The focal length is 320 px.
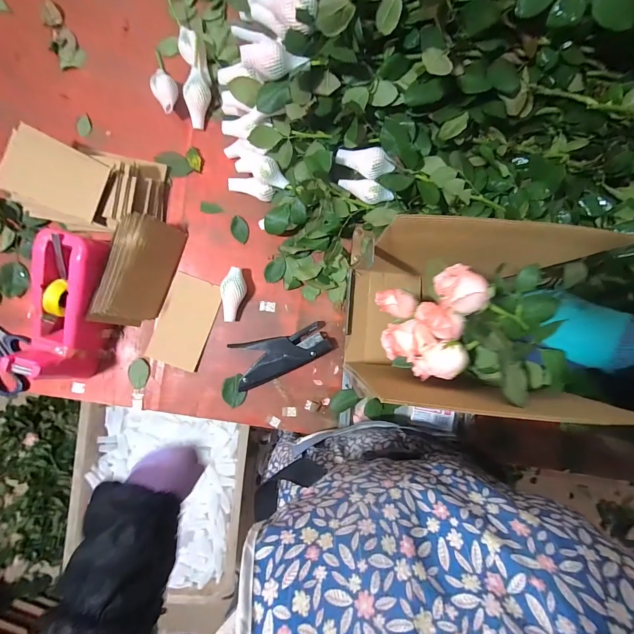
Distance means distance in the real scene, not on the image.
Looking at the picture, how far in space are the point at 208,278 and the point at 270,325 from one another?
12.0 centimetres

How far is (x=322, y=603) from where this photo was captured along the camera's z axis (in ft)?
0.577

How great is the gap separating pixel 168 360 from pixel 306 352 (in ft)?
0.708

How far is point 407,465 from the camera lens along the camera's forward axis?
290mm

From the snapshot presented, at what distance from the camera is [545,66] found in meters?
0.392

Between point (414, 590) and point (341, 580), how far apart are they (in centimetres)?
4.2

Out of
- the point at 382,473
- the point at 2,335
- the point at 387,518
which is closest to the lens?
the point at 387,518

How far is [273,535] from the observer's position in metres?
0.215

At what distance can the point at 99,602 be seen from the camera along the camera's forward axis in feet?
0.928

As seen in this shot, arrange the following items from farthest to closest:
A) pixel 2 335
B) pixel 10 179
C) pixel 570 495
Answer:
pixel 570 495 → pixel 2 335 → pixel 10 179

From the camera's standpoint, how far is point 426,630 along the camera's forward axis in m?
0.171

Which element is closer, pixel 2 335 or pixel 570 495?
pixel 2 335

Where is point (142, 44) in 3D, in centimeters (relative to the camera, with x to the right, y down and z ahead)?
(-27.7, -43.2, 51.3)

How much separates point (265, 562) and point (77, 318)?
40.0 cm

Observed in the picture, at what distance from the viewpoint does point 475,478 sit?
26.5 cm

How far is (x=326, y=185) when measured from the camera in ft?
1.523

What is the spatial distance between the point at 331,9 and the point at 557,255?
0.335 metres

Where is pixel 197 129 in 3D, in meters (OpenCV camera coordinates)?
(-0.188, -0.294, 0.509)

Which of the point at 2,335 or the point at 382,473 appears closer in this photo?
the point at 382,473

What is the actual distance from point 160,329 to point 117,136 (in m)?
0.312

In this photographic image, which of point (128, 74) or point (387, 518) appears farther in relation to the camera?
point (128, 74)

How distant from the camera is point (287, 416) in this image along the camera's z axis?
0.508m

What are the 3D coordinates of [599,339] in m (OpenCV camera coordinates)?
(0.254, 0.020, 0.291)
